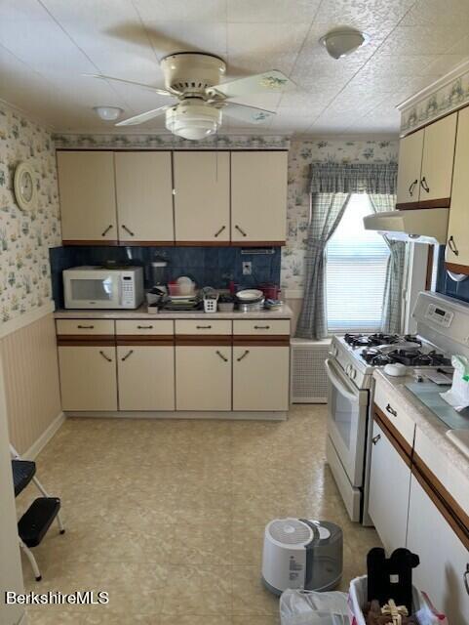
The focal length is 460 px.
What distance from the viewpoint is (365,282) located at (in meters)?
4.24

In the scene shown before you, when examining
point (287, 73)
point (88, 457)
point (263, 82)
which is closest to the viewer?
point (263, 82)

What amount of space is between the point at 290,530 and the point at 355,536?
0.57m

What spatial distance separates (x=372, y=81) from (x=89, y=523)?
281 cm

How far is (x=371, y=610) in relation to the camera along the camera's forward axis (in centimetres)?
156

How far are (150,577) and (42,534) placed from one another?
57 cm

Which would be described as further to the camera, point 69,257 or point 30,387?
point 69,257

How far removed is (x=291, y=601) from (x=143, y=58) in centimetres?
242

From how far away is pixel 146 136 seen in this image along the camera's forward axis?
3.75 meters

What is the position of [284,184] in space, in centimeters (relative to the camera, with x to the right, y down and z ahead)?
(41, -105, 376)

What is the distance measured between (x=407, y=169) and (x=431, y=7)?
49.5 inches

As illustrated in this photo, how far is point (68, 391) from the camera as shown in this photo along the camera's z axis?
12.5 feet

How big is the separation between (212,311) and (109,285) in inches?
33.8

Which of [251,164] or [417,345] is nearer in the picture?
[417,345]

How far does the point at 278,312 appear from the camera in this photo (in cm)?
376

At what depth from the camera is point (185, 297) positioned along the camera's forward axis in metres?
3.86

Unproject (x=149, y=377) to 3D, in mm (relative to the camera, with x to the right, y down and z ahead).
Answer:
(-701, 536, 3801)

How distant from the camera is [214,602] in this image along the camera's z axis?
2039 millimetres

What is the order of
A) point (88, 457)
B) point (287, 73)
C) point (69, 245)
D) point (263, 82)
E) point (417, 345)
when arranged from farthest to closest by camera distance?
point (69, 245), point (88, 457), point (417, 345), point (287, 73), point (263, 82)

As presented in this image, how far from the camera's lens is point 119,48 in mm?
1941

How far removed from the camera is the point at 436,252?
10.5 feet

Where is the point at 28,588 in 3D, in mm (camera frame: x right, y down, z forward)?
(-946, 1267, 2115)
